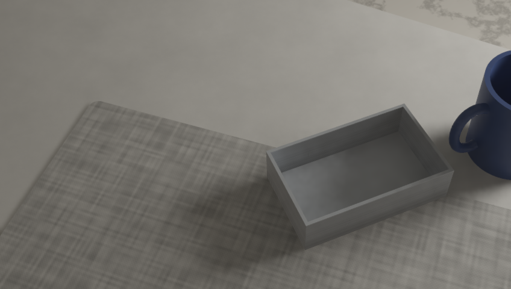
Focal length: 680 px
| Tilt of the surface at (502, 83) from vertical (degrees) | 1 |
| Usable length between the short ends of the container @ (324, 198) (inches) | 6 |
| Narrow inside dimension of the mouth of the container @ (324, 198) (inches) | 3 |
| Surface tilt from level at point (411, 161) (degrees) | 0 |
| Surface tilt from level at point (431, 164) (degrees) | 90 |
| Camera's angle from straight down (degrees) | 38 |
